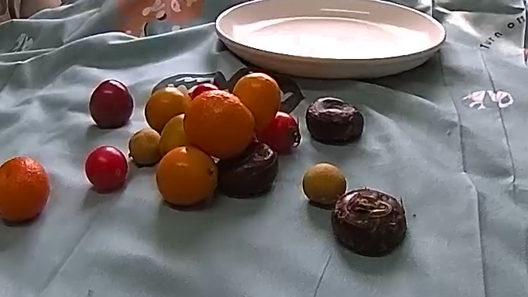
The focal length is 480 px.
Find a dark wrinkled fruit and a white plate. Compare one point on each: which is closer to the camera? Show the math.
Dark wrinkled fruit: at (368, 222), depth: about 26.4 cm
White plate: at (326, 36), depth: about 54.1 cm
Comparison: 26.4 < 54.1
Closer to the camera: dark wrinkled fruit
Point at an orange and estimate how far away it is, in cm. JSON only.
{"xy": [20, 183], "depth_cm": 26.7}
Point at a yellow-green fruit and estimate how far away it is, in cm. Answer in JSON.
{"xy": [321, 180], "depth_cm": 29.7}
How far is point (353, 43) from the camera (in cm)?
52.8
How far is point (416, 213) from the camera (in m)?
0.289
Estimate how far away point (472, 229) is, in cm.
27.3
